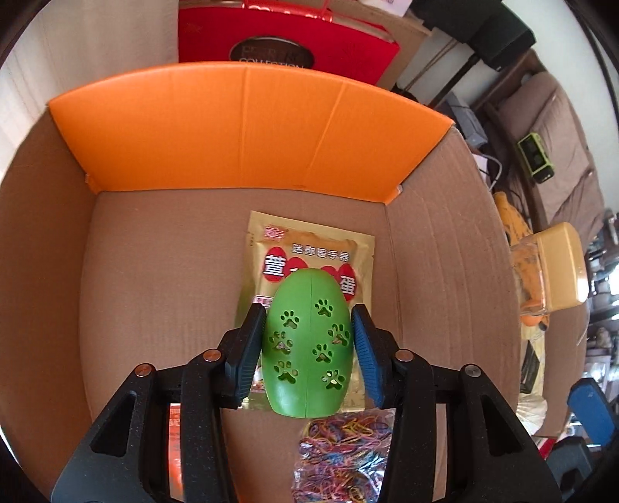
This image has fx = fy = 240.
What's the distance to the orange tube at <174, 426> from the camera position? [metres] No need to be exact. about 0.09 metres
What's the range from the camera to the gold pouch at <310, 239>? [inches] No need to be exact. about 6 inches
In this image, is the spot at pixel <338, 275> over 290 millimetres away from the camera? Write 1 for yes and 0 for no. 0
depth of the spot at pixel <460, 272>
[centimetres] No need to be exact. about 12 centimetres
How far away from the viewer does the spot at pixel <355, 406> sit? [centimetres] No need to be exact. about 13 centimetres
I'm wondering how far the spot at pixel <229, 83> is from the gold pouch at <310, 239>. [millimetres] about 107 millimetres
